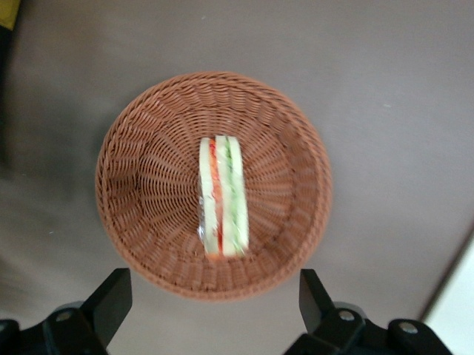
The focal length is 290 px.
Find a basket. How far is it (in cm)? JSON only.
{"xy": [147, 174], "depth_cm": 39.9}
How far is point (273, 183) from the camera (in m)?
0.39
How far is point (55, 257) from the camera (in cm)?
43.8
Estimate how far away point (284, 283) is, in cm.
43.5
